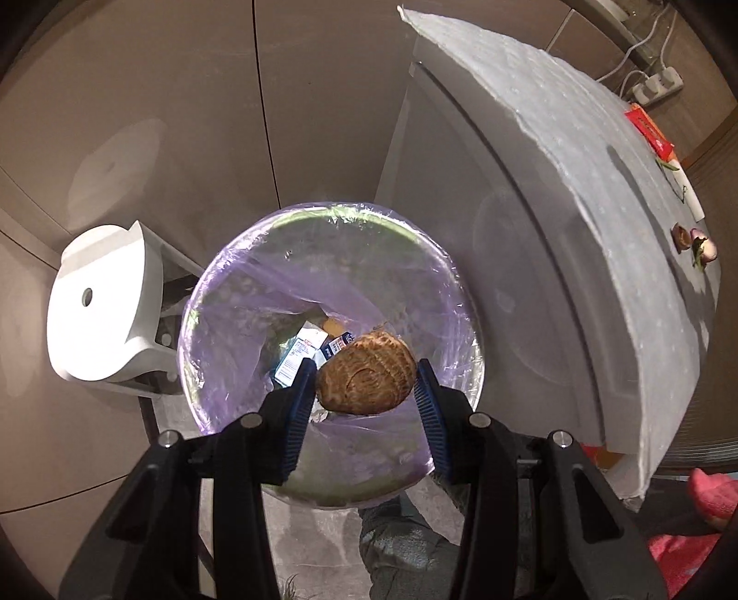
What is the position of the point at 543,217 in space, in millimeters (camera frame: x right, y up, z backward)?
(102, 47, -134)

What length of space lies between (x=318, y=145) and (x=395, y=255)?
0.275 m

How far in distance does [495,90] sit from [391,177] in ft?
0.854

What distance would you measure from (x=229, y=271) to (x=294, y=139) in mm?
277

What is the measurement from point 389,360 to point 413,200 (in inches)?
10.62

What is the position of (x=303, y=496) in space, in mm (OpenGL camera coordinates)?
(-47, -153, -179)

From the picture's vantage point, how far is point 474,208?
0.218 m

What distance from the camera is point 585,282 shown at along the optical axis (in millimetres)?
112

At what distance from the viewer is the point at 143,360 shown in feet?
1.089

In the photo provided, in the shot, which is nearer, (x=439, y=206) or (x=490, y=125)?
(x=490, y=125)

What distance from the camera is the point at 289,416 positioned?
8.1 centimetres

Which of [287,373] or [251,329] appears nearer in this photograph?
[251,329]

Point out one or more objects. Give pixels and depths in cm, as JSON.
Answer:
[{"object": "tabletop", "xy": [553, 184], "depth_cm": 10.9}, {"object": "round bin", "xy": [230, 295], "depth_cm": 24.3}, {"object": "thin purple liner", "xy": [258, 286], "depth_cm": 26.4}]

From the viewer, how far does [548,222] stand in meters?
0.131

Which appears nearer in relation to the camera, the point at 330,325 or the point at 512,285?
the point at 512,285

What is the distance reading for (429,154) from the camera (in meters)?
0.258

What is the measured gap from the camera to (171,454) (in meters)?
0.055

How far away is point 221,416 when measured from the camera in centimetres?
20.5
